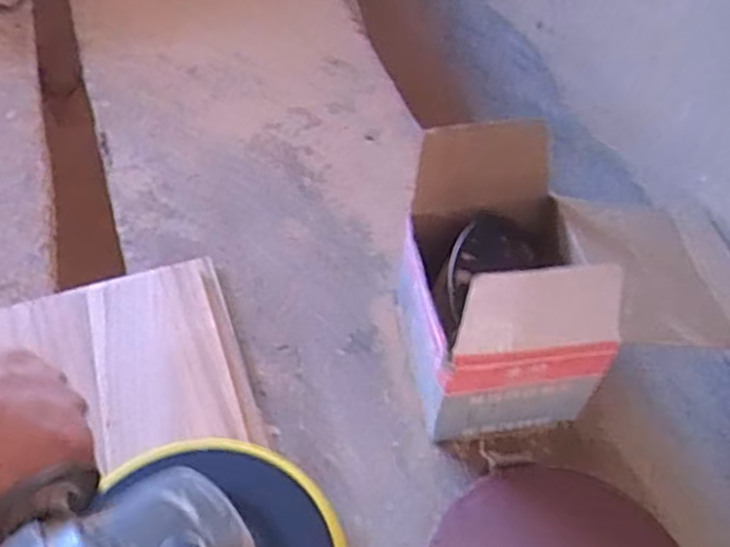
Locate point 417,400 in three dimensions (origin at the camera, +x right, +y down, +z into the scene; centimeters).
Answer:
(3.8, 9.3, 51.6)

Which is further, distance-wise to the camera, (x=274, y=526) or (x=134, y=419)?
(x=134, y=419)

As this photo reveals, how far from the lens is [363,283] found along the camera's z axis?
0.588 m

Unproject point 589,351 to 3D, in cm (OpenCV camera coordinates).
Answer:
(13.5, 4.7, 42.7)

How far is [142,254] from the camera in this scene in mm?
602

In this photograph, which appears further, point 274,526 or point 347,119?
point 347,119

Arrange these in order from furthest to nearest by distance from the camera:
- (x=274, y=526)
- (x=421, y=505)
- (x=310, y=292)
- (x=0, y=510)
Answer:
(x=310, y=292) > (x=421, y=505) > (x=274, y=526) > (x=0, y=510)

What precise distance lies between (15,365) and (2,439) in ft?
0.172

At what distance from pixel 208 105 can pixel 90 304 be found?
0.941ft

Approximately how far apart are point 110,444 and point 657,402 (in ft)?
1.573

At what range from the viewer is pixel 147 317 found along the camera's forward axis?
0.538m

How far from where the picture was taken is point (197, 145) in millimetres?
691

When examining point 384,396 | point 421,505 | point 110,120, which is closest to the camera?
point 421,505

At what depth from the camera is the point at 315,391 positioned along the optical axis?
0.524 metres

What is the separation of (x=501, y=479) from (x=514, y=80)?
1.642 ft

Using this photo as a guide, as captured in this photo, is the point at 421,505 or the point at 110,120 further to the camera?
the point at 110,120

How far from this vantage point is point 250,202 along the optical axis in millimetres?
641

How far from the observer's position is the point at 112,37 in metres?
0.851

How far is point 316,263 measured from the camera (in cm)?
60.0

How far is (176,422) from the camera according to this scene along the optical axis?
48.9cm

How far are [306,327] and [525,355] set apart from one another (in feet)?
0.650

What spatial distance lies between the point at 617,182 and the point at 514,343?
28.9 centimetres

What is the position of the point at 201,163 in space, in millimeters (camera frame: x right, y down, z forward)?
(-157, -106, 672)
